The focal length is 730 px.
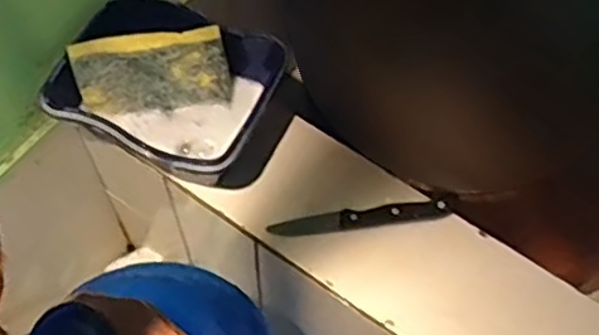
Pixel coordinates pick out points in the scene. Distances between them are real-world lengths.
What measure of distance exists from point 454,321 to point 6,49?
0.473m

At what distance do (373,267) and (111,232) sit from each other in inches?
21.01

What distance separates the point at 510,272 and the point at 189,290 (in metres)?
0.290

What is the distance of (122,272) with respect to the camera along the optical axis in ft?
2.209

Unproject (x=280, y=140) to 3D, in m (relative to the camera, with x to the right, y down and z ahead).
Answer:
(-0.020, -0.028, 0.753)

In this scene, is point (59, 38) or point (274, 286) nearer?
point (59, 38)

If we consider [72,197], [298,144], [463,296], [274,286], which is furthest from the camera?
[72,197]

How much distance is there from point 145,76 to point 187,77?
0.041 meters

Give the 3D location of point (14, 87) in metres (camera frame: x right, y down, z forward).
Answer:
(-0.273, -0.077, 0.690)

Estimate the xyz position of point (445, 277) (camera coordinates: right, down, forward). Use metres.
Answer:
(0.133, 0.100, 0.671)

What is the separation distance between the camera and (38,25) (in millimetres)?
666

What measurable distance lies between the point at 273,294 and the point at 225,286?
0.200 metres

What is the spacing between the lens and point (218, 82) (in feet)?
2.376

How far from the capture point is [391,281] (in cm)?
67.1

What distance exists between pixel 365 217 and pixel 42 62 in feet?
1.133

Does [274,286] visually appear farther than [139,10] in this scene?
Yes

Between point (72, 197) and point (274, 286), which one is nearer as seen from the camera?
point (274, 286)

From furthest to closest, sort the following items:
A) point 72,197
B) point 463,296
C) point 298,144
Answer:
point 72,197 > point 298,144 > point 463,296

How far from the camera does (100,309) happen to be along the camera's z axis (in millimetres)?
526

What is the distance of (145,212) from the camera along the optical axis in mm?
1021

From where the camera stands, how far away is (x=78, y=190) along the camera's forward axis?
109.5 cm

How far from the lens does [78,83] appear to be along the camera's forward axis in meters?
0.696

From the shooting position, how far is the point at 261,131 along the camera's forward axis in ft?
2.467
